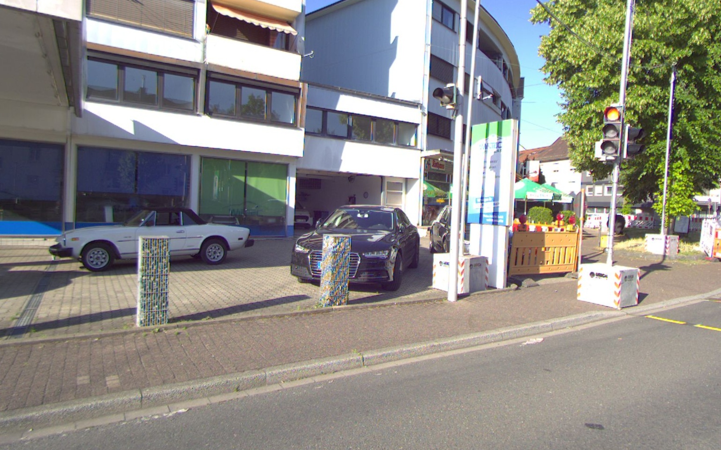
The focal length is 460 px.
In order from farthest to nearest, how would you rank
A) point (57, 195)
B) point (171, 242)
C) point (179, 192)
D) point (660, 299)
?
point (179, 192) > point (57, 195) > point (171, 242) > point (660, 299)

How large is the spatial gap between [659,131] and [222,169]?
16.0 metres

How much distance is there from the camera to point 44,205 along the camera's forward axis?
46.9ft

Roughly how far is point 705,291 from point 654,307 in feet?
9.55

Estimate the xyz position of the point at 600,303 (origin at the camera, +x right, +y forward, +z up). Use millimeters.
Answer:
(4024, 7684, -1256)

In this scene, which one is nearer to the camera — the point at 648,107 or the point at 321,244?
the point at 321,244

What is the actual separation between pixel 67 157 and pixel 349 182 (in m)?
13.2

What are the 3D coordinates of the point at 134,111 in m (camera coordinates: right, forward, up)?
(-7.14, 14.67, 3.46)

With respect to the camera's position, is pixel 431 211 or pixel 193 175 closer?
pixel 193 175

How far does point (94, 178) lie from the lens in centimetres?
1490

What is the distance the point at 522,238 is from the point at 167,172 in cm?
1206

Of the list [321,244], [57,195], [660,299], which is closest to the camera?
[321,244]

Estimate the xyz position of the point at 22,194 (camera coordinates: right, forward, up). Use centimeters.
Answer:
(-1010, 1402, 90)

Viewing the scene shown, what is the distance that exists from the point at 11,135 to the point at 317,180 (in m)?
15.1

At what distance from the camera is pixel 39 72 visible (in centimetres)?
1021

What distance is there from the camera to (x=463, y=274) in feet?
26.3

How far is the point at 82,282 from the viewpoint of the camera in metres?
7.94

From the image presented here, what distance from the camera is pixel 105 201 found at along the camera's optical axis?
1529 centimetres

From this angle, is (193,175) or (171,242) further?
(193,175)

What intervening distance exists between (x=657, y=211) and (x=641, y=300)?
8632mm

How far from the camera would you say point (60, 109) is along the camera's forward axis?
13.7 metres

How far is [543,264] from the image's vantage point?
33.6ft

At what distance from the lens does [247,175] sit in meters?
17.5
